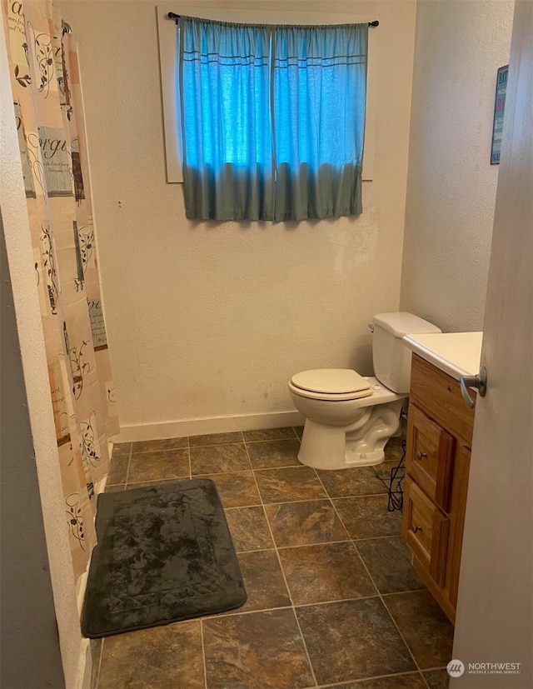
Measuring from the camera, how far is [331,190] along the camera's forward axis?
2.88m

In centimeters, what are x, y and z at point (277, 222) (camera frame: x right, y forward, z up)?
(6, 291, 66)

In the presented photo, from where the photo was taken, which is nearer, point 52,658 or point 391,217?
point 52,658

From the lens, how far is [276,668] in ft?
5.19

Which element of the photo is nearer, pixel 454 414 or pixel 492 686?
pixel 492 686

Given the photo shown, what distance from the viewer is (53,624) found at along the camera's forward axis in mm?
1193

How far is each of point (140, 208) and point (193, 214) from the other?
272 mm

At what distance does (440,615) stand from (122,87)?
2616 millimetres

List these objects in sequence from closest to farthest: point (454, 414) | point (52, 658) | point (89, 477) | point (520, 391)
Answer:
point (520, 391) → point (52, 658) → point (454, 414) → point (89, 477)

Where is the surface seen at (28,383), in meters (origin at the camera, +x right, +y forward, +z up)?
(-0.48, 1.10, -0.08)

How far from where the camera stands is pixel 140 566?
1987 millimetres

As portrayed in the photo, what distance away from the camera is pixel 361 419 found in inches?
108

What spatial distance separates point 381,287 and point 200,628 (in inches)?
80.8

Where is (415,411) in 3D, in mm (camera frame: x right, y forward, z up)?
(505, 1842, -226)

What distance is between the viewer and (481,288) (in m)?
2.27

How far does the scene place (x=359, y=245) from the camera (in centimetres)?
303

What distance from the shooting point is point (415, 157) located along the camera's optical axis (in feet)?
9.37

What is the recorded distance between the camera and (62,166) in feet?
5.75

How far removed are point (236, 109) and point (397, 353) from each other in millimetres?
1441

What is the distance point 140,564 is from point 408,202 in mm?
2244

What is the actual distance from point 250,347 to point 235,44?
1.54 meters

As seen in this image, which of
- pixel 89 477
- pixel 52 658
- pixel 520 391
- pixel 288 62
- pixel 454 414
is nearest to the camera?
pixel 520 391

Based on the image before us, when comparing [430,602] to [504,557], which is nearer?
[504,557]
